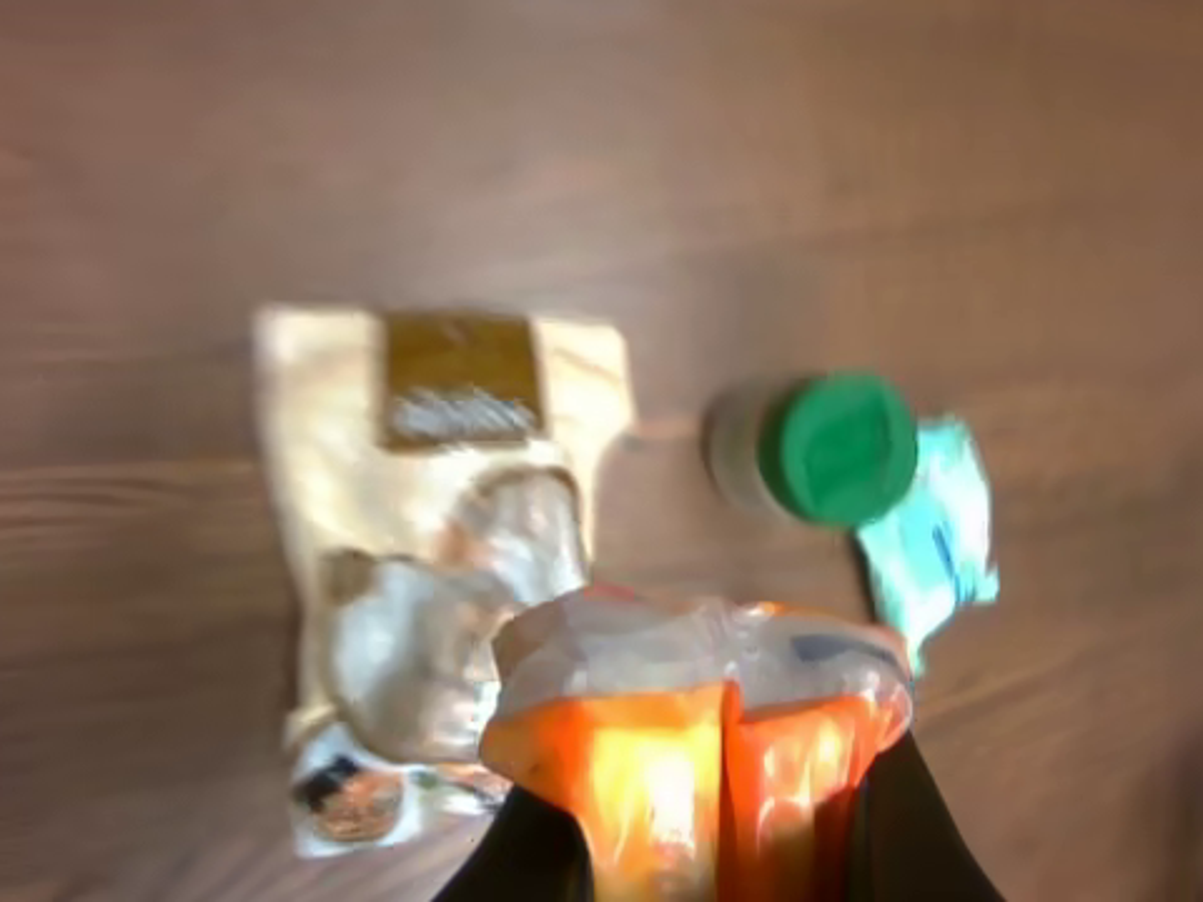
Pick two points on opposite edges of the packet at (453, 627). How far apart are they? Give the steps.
Actual span: about 21.5 cm
Opposite edges: (440, 314), (462, 817)
Span in the image = sqrt((462 - 440)^2 + (817 - 314)^2) = 503 px
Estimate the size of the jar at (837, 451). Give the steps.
Actual span: about 9.9 cm
Opposite edges: (705, 451), (916, 451)
Span in the image = 916 - 705 = 211 px
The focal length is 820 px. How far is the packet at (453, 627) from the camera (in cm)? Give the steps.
Depth = focal length * actual span / span in the image = 820 * 21.5 / 503 = 35.0 cm
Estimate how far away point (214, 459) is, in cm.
33.4
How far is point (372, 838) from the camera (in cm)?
32.7
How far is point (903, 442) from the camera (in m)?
0.349
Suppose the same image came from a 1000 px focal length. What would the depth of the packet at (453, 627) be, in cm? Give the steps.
Depth = focal length * actual span / span in the image = 1000 * 21.5 / 503 = 42.7 cm
